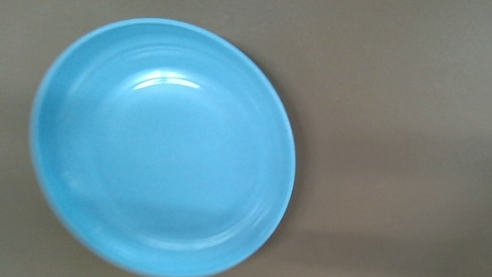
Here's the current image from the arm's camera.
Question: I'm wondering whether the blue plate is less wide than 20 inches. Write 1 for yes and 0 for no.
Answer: 1

